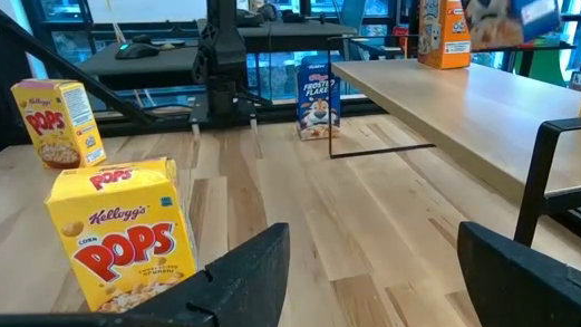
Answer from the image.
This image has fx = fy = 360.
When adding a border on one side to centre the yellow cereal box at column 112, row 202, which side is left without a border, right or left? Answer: right
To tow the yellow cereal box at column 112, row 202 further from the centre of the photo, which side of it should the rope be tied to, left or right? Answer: left
